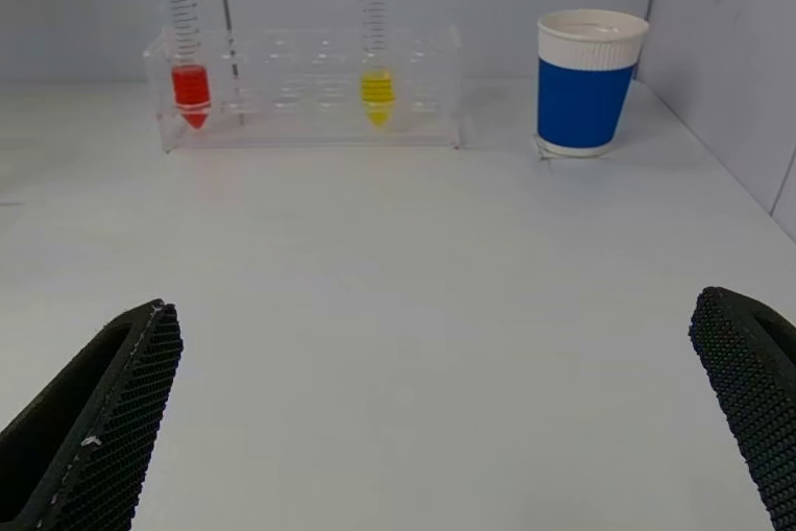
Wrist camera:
Q: width of the blue paper cup?
1) 6 cm 2) 10 cm 3) 4 cm 4) 2 cm
A: 1)
Q: Give the true size of the blue paper cup along its longest axis.
1) 4 cm 2) 11 cm 3) 6 cm
A: 2)
